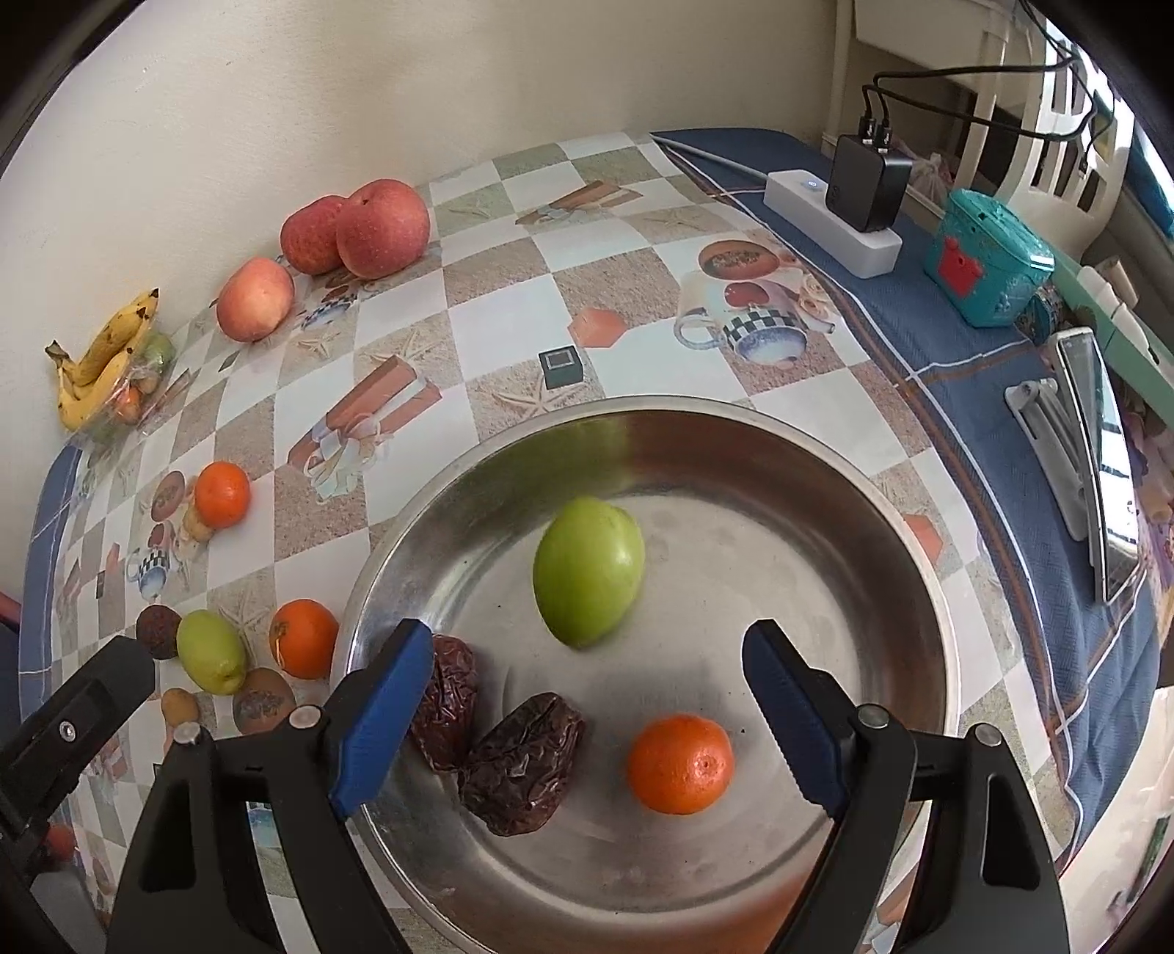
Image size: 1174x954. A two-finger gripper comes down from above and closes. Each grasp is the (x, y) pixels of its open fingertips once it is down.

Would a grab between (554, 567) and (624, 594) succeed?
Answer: No

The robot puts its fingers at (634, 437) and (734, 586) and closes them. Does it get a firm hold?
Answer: No

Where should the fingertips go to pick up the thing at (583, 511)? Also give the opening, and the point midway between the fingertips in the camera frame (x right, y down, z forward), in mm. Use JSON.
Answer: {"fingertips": [[519, 555], [663, 608]], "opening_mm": 60, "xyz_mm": [2, 29, 170]}

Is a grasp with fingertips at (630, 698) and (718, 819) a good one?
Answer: Yes

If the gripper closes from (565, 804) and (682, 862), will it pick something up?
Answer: No

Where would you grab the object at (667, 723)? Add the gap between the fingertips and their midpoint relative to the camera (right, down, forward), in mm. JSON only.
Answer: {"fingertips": [[605, 795], [748, 719]], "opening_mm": 58, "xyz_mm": [33, 90, 139]}

